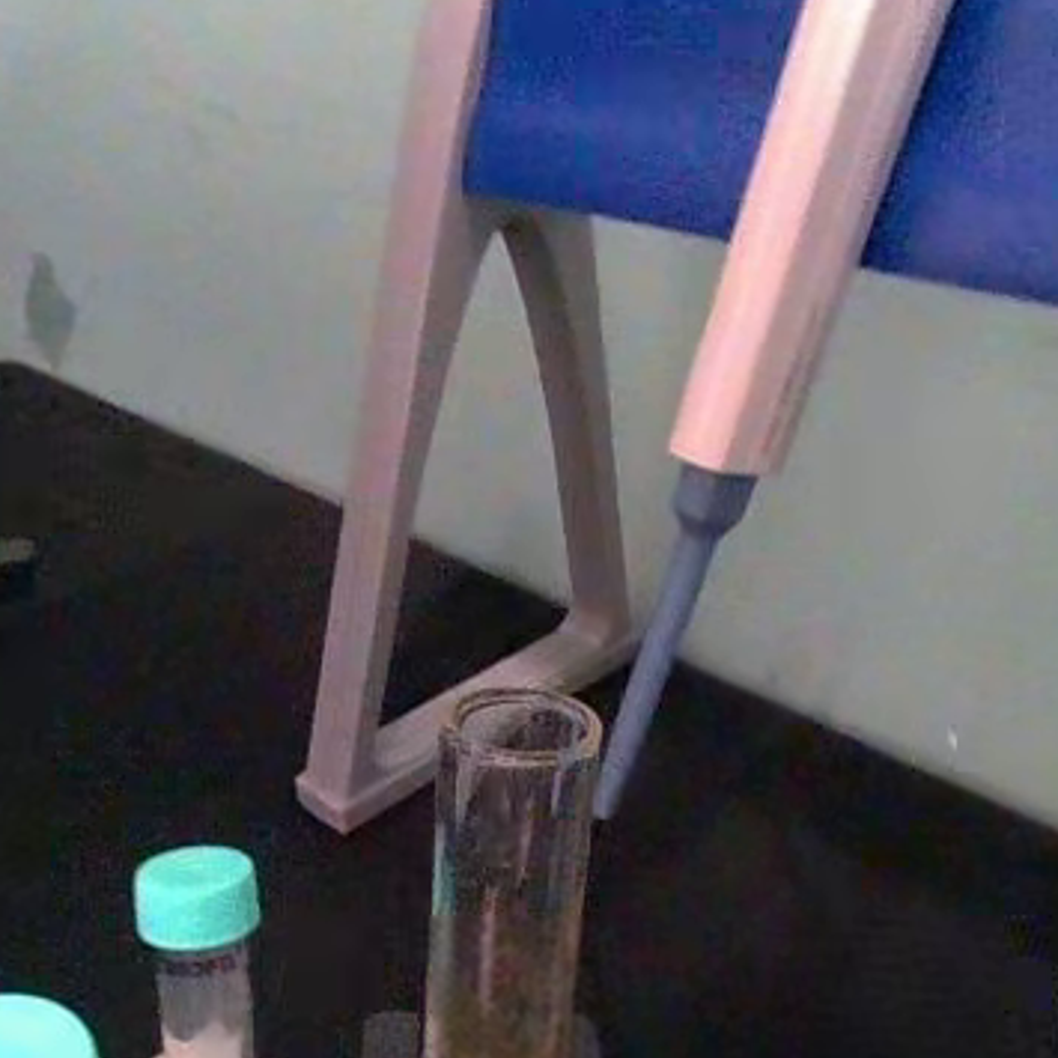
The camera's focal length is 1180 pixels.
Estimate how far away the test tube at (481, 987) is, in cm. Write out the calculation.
Actual size: about 1.6 cm
Endpoints: (428, 982), (570, 997)
Apparent size = sqrt((570 - 428)^2 + (997 - 982)^2) = 143 px
Distance = focal length * actual size / apparent size = 1180 * 1.6 / 143 = 13.2 cm
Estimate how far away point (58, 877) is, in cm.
38.7
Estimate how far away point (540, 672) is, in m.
0.47
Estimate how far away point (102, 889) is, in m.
0.38
